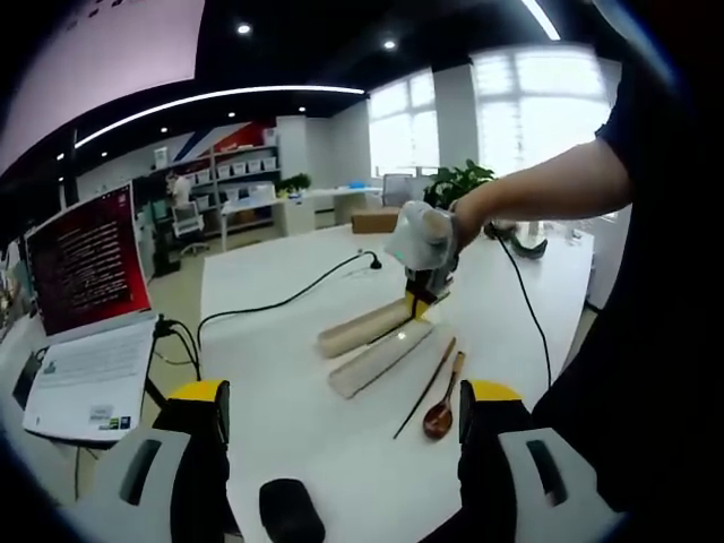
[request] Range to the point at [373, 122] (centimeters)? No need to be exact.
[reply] 394
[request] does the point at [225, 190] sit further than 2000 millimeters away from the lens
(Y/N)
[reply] Y
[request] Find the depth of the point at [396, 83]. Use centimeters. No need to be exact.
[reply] 314
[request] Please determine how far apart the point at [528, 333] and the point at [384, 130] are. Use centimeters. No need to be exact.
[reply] 436
